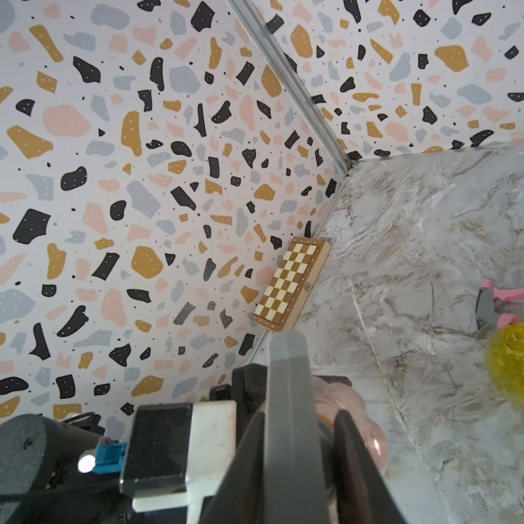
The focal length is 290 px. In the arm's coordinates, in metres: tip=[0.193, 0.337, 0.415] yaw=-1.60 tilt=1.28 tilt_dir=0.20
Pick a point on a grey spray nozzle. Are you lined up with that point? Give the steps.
Grey spray nozzle: at (290, 394)
Where the gripper would land, going straight down: (303, 427)
Offset right in the picture ≈ 0.008 m, ignoring height (the point only appears left of the landing spot because of the viewpoint)
Offset up in the picture ≈ 0.003 m
Picture right, in the arm's axes = (cos(yaw), sin(yaw)) = (cos(-1.60), sin(-1.60)) = (-0.029, -1.000)
Picture up, in the arm's axes = (-sin(yaw), cos(yaw)) = (1.000, -0.029)
Move = offset right × picture right + offset up × picture up = 0.008 × (-0.029, -1.000) + 0.003 × (1.000, -0.029) = (0.003, -0.008) m
Goal = tip + move = (0.193, 0.337) + (0.003, -0.008) = (0.196, 0.329) m
Length of the move = √(0.003² + (-0.008)²) = 0.009 m
Lined up (within 0.02 m)? 0.009 < 0.02, so yes
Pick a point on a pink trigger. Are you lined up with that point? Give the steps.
Pink trigger: at (487, 308)
Where the gripper would land, going straight down: (303, 427)
Offset right in the picture ≈ 0.055 m
Offset up in the picture ≈ 0.225 m
Picture right, in the arm's axes = (cos(yaw), sin(yaw)) = (cos(-1.60), sin(-1.60)) = (-0.029, -1.000)
Picture up, in the arm's axes = (-sin(yaw), cos(yaw)) = (1.000, -0.029)
Move = offset right × picture right + offset up × picture up = 0.055 × (-0.029, -1.000) + 0.225 × (1.000, -0.029) = (0.223, -0.062) m
Goal = tip + move = (0.193, 0.337) + (0.223, -0.062) = (0.416, 0.275) m
Length of the move = √(0.223² + (-0.062)²) = 0.231 m
Lined up (within 0.02 m)? 0.231 ≥ 0.02, so no
